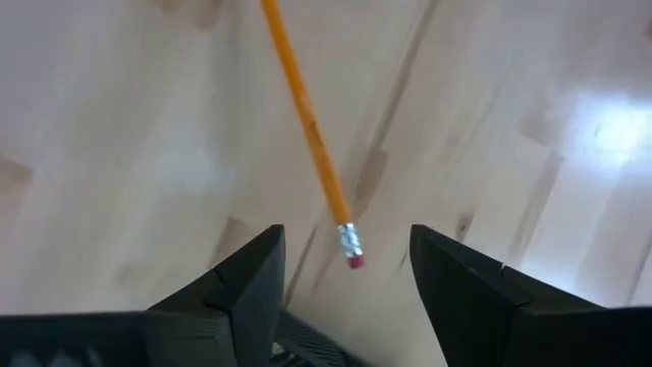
Input: Depth order question: does pixel x=319, y=81 come after pixel x=635, y=148 going away from the camera?
Output: no
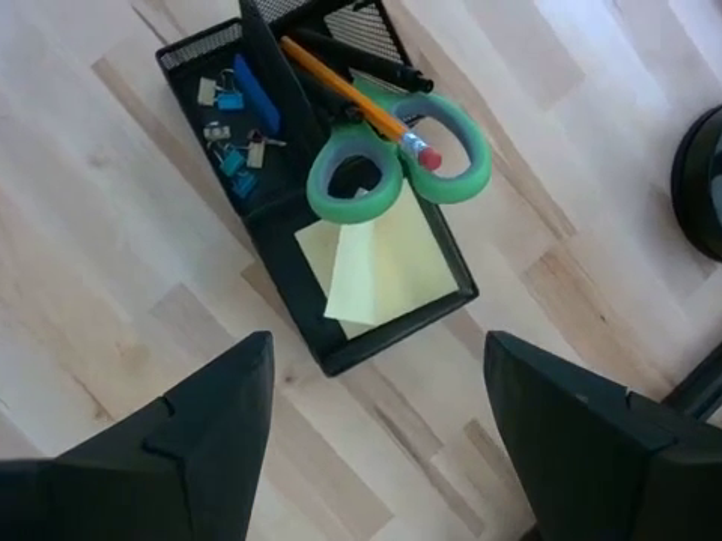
Input: Depth order question: does pixel x=42, y=226 come after pixel x=528, y=75 going away from the camera?
Output: no
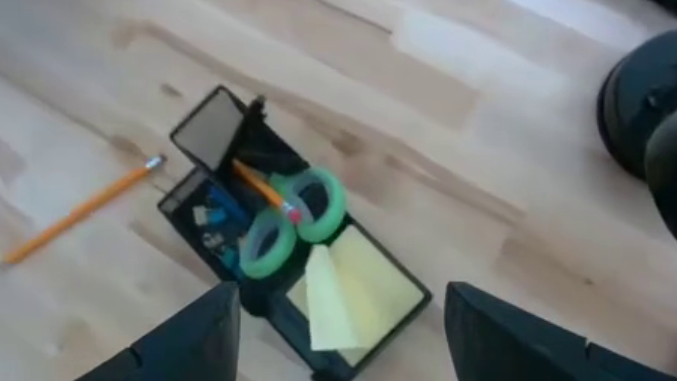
Input: Depth order question: does pixel x=169, y=122 come after pixel x=641, y=351 going away from the camera?
Output: yes
